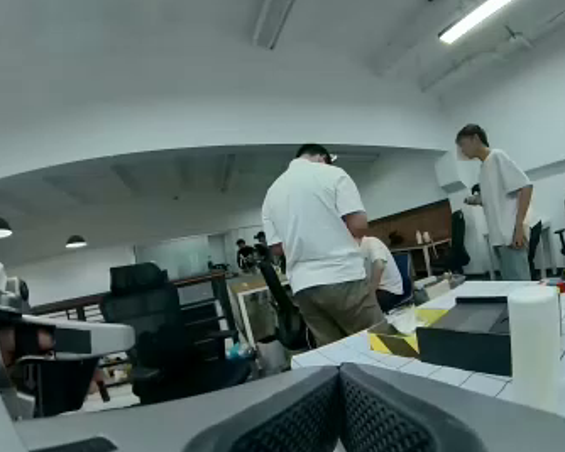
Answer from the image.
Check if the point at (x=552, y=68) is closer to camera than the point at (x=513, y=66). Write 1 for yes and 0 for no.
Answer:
1
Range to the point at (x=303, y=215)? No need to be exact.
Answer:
111 centimeters.
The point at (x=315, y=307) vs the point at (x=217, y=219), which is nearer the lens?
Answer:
The point at (x=315, y=307).
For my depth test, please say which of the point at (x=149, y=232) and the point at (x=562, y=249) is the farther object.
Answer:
The point at (x=149, y=232).
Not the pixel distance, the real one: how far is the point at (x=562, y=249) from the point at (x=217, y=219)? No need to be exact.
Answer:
552 centimeters.
